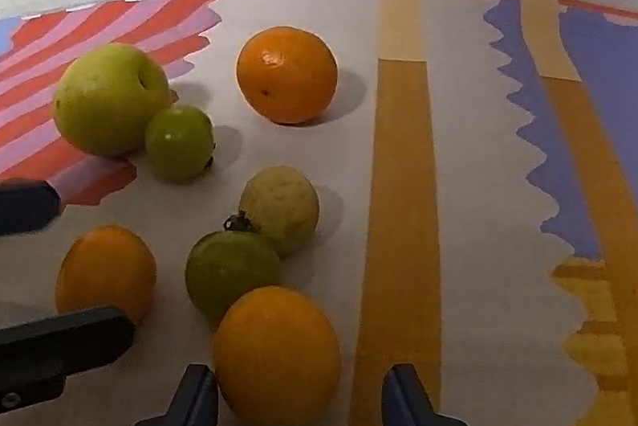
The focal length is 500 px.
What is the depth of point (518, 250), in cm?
16.0
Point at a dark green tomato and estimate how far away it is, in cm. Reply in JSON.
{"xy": [233, 272], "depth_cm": 13.7}
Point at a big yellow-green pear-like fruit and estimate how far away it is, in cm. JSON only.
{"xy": [110, 100], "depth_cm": 17.7}
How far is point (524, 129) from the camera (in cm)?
20.0
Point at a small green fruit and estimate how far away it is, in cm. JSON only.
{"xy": [178, 141], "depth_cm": 17.9}
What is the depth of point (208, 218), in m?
0.180
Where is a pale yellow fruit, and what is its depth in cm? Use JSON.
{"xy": [281, 206], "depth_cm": 15.1}
